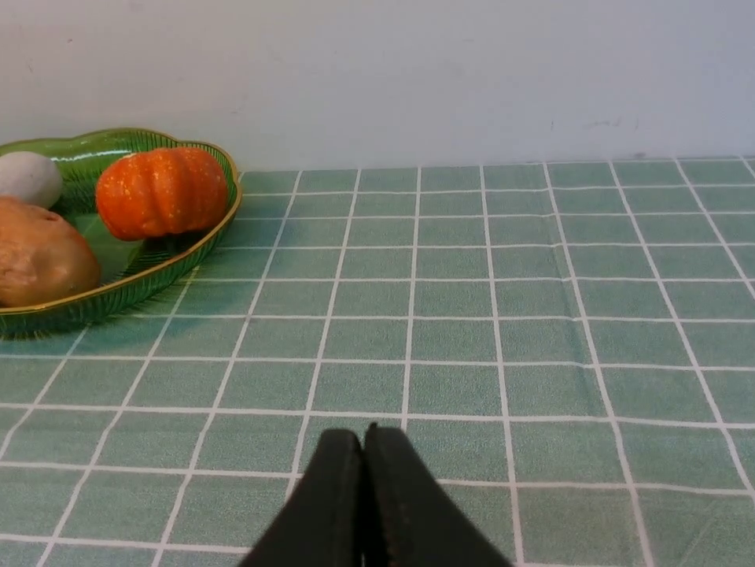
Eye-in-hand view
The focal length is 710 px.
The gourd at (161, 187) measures 5 cm across.
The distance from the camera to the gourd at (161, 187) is 45 cm.
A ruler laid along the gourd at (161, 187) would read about 9 cm.
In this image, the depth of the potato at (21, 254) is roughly 41 cm.
